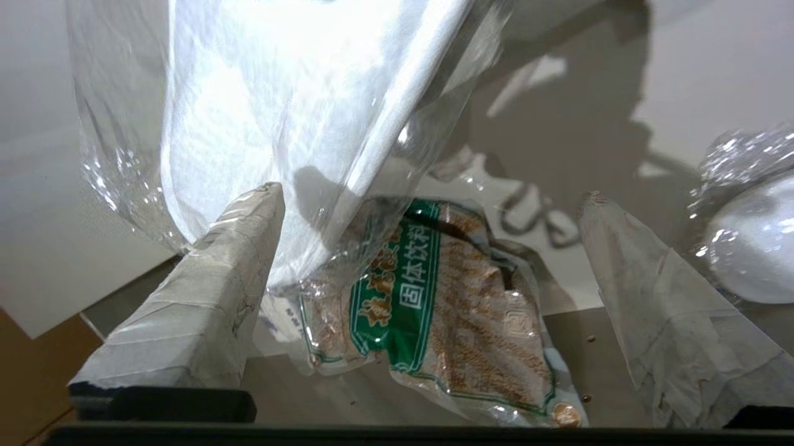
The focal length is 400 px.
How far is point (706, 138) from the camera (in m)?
0.280
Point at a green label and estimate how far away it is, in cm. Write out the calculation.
Pixel: (392, 295)
Edges: (360, 278), (435, 289)
Span in the image = sqrt((435 - 360)^2 + (289 - 278)^2) = 76 px
True span ≈ 6.2 cm
Distance from the camera = focal length * true span / span in the image = 400 * 6.2 / 76 = 32.6 cm
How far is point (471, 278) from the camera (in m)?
0.348
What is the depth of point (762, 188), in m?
0.257
